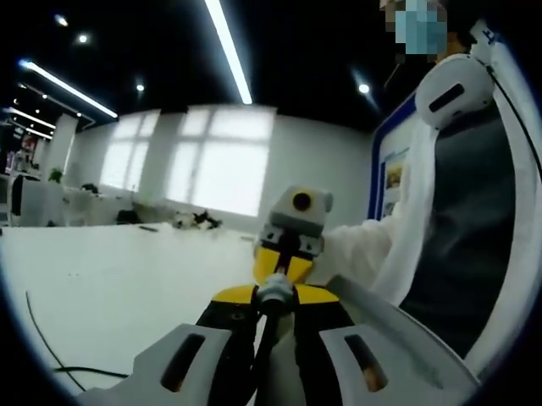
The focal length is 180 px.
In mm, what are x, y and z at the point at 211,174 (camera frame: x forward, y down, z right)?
(2443, -439, -893)

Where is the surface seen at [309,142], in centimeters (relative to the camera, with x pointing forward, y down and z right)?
(244.6, -90.6, 51.9)

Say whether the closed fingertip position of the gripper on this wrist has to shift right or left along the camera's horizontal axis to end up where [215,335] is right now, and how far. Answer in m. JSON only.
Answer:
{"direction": "left", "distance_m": 0.026}

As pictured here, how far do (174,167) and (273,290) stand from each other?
2.868 metres

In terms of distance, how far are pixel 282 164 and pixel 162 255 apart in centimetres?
199.7

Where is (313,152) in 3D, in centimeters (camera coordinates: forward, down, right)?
(244.0, -75.0, 57.3)

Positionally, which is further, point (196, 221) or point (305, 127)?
point (305, 127)

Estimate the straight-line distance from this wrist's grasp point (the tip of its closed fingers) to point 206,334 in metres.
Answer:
0.070

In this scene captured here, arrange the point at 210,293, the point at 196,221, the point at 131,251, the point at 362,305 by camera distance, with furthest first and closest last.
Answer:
the point at 196,221, the point at 131,251, the point at 210,293, the point at 362,305

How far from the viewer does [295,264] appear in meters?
0.164

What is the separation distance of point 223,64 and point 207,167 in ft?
5.108

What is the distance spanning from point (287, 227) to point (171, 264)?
676 mm

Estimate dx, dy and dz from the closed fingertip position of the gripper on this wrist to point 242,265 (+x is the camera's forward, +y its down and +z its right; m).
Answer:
(0.808, 0.266, -0.171)

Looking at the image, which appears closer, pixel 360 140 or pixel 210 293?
pixel 210 293

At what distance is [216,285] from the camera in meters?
0.603

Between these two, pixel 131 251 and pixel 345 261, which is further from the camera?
pixel 131 251

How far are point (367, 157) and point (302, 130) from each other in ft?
3.570

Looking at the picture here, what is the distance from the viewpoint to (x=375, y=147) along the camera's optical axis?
2.269m

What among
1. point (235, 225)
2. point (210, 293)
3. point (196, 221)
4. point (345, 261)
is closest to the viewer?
point (345, 261)

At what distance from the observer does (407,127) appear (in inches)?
57.28

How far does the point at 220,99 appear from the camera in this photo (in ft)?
8.144

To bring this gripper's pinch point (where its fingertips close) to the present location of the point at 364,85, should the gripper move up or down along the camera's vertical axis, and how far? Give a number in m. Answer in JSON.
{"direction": "up", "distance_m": 1.427}

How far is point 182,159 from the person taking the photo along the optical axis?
2.447 metres

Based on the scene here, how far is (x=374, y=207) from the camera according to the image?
221.1 cm

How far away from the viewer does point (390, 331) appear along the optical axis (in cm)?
13.1

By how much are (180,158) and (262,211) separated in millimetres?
1515

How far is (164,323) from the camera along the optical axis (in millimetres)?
298
